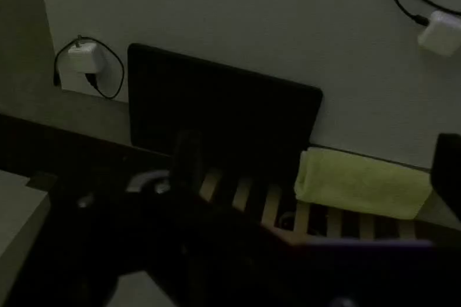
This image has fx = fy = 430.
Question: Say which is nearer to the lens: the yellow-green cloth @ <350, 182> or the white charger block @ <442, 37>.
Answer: white charger block

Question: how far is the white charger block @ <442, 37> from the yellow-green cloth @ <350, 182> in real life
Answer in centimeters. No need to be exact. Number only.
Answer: 27

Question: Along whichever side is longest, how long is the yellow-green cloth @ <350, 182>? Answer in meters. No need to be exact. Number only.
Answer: 0.21

